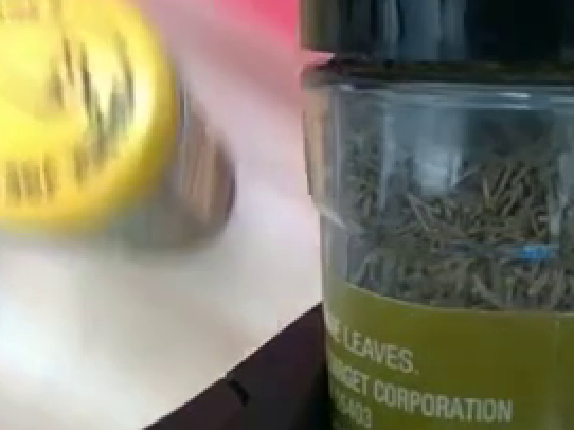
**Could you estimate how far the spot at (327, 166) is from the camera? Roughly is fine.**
Approx. 3in

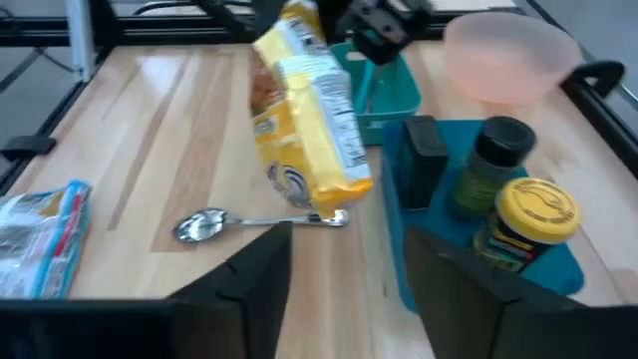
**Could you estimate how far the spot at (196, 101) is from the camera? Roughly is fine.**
Approx. 19in

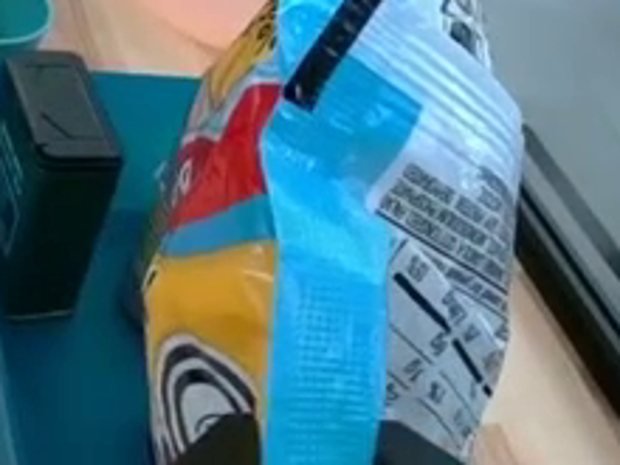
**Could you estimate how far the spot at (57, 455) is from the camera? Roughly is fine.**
Approx. 12in

